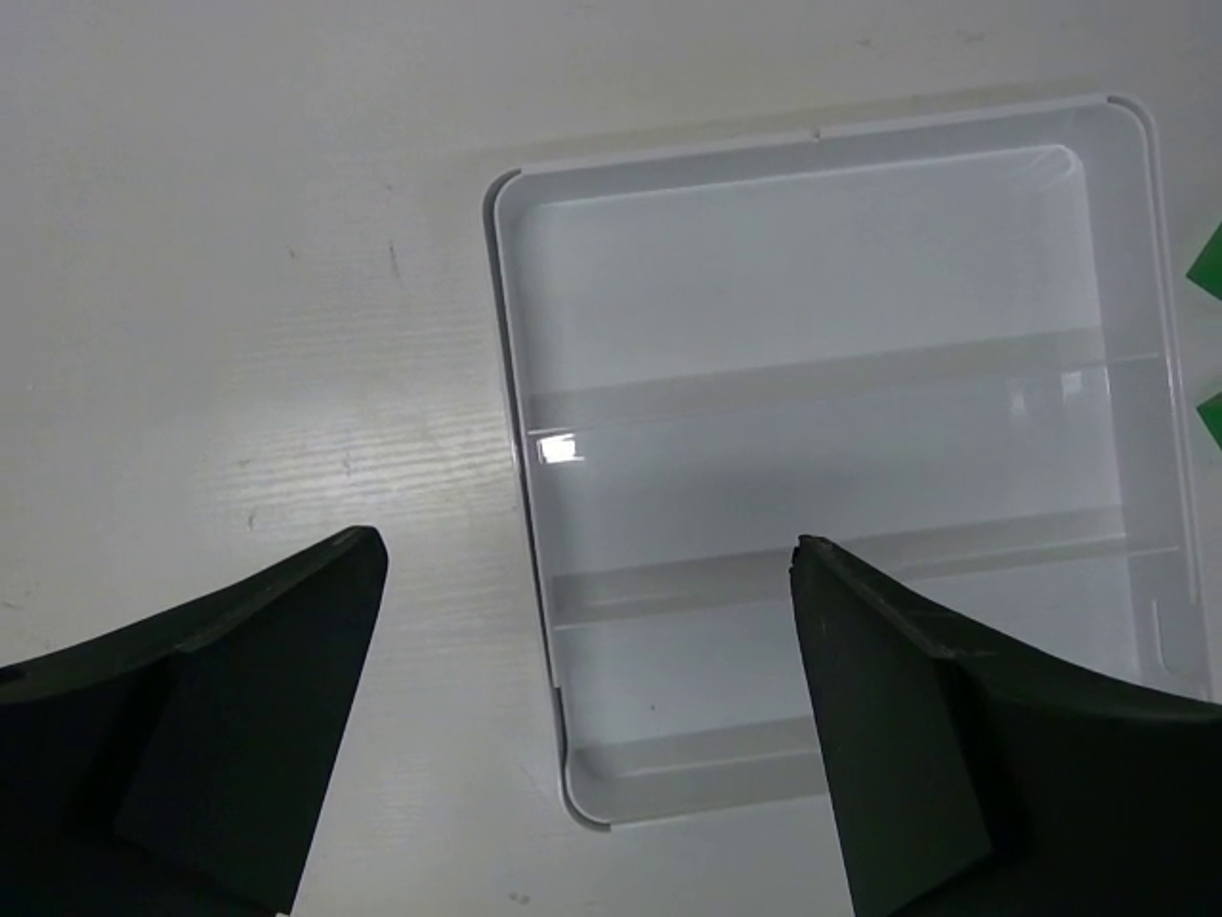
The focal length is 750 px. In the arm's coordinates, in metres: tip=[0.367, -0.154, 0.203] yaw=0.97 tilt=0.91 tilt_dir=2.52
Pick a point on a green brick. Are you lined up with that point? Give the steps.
Green brick: at (1207, 272)
Going straight down, the gripper lands at: (585, 513)
Gap right in the image ≈ 0.281 m
Gap up in the image ≈ 0.111 m
Image right, in the arm's axes = (cos(yaw), sin(yaw)) = (cos(0.97), sin(0.97)) = (0.565, 0.825)
Image up, in the arm's axes = (-sin(yaw), cos(yaw)) = (-0.825, 0.565)
Move = gap right × image right + gap up × image up = 0.281 × (0.565, 0.825) + 0.111 × (-0.825, 0.565) = (0.067, 0.295) m
New position = tip + move = (0.367, -0.154) + (0.067, 0.295) = (0.434, 0.141) m
Distance to move = √(0.067² + 0.295²) = 0.303 m
Lined up (within 0.02 m)? 0.303 ≥ 0.02, so no
